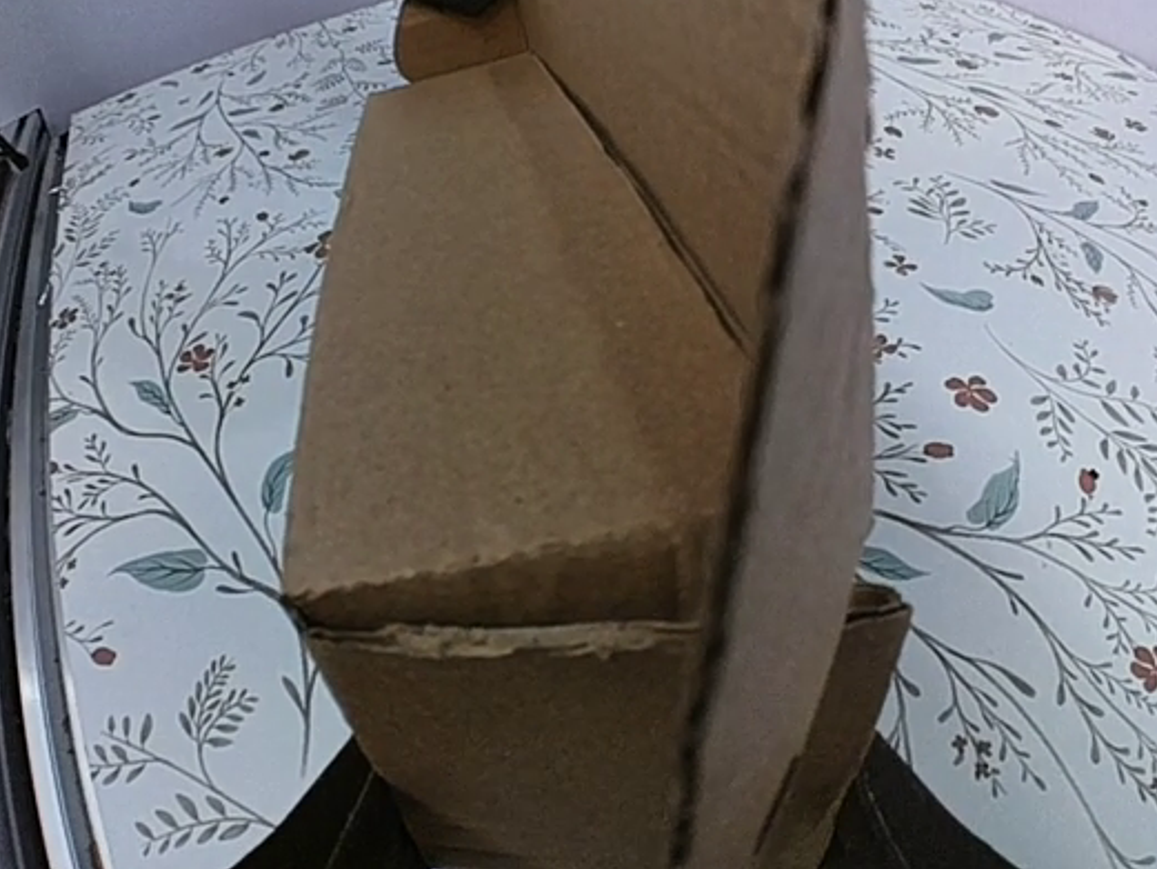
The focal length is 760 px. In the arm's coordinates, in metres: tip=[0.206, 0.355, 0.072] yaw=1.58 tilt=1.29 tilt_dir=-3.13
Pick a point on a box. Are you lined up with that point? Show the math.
Box: pixel (582, 521)
Going straight down, the gripper lands at: (611, 723)
Gap right in the image ≈ -0.002 m
Gap up in the image ≈ 0.000 m
Image right, in the arm's axes = (cos(yaw), sin(yaw)) = (cos(1.58), sin(1.58)) = (-0.009, 1.000)
Image up, in the arm's axes = (-sin(yaw), cos(yaw)) = (-1.000, -0.009)
Move = gap right × image right + gap up × image up = -0.002 × (-0.009, 1.000) + 0.000 × (-1.000, -0.009) = (0.000, -0.002) m
Target = tip + move = (0.206, 0.355) + (0.000, -0.002) = (0.206, 0.353) m
Length of the move = √(0.000² + (-0.002)²) = 0.002 m
Lined up (within 0.02 m)? 0.002 < 0.02, so yes
